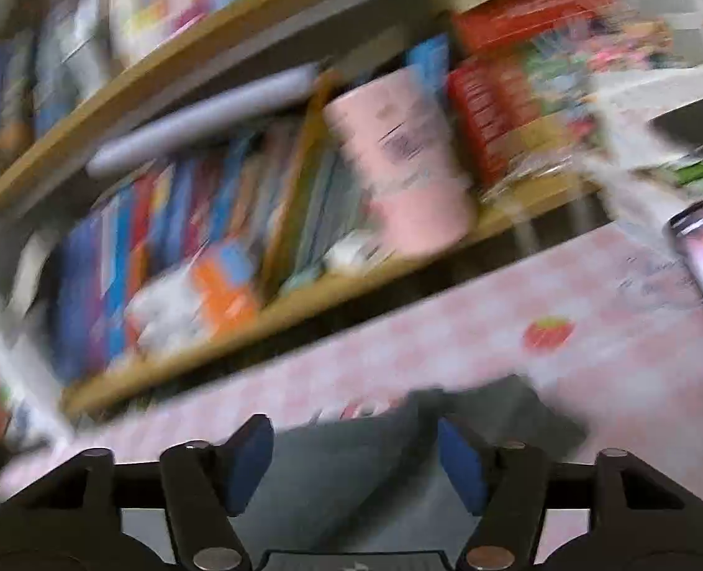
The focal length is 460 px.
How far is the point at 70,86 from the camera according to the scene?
434 millimetres

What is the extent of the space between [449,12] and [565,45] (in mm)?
128

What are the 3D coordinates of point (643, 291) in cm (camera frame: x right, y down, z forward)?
(21.2, 0.1, 29.0)

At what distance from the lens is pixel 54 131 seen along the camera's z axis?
39.0cm

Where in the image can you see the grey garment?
[344,491]

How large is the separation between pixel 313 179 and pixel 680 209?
35.0 centimetres

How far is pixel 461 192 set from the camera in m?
0.416

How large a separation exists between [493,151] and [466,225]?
10.8 centimetres

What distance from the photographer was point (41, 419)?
51.4 centimetres

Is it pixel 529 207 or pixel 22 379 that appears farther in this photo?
pixel 22 379

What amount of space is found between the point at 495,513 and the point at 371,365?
1.028 feet

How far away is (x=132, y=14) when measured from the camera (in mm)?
406

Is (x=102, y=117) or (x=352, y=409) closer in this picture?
(x=352, y=409)

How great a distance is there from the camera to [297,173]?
46.5 centimetres

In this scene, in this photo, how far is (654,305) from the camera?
0.273 meters

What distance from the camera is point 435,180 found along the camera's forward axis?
395mm

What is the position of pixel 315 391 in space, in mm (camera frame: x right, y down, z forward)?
(-30, 87, 379)

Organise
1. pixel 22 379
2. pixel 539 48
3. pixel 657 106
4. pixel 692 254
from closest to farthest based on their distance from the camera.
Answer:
pixel 692 254
pixel 657 106
pixel 539 48
pixel 22 379
